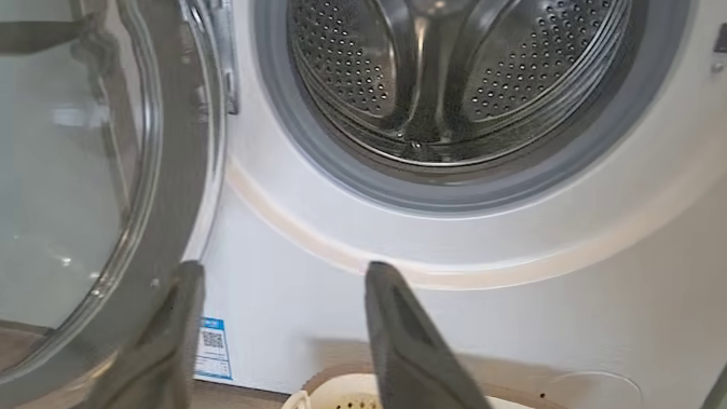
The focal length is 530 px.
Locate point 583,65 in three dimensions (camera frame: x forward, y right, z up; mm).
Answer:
(448, 174, 111)

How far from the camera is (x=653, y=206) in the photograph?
48.0 cm

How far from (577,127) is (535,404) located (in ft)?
0.863

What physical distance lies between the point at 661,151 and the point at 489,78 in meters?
0.149

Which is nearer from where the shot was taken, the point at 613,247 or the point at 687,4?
the point at 687,4

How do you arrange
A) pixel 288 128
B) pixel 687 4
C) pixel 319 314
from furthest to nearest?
pixel 319 314 > pixel 288 128 > pixel 687 4

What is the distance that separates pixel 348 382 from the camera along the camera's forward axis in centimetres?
55.4

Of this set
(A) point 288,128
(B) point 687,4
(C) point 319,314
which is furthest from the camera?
(C) point 319,314

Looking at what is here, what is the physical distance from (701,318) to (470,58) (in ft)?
1.057

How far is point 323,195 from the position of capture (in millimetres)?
525

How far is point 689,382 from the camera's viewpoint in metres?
0.567

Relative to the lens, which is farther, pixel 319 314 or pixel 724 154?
pixel 319 314

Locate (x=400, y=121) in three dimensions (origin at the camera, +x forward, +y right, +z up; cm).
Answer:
(49.5, 3.3, 7.5)

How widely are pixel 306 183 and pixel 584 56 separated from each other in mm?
261

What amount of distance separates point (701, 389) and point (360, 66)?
46.9 centimetres

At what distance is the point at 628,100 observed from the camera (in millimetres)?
444

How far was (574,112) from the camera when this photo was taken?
469mm

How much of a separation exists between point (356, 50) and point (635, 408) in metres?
0.474

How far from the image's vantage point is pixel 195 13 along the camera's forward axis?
403 millimetres

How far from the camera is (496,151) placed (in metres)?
0.503

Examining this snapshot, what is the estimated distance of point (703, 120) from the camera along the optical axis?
17.42 inches

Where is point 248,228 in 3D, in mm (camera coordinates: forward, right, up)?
(538, -118, -26)

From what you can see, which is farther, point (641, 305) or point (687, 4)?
point (641, 305)
